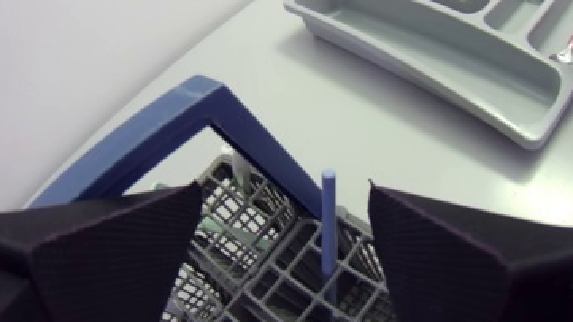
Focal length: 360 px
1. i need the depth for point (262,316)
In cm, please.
14.8
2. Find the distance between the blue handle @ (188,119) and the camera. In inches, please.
3.8
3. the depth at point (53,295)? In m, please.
0.048
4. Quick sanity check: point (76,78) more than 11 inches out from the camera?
yes
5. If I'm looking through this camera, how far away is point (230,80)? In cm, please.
47.8
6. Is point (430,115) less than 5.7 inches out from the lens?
no
